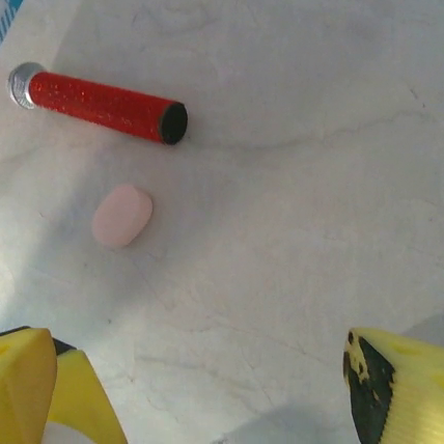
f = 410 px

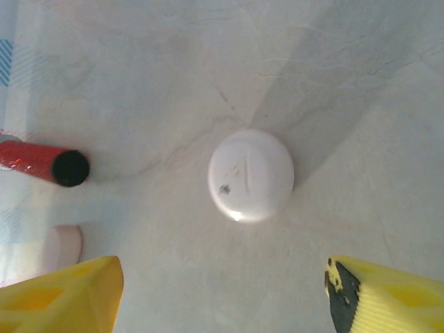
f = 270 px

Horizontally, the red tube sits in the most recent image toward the left.
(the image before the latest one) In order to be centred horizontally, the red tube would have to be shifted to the right.
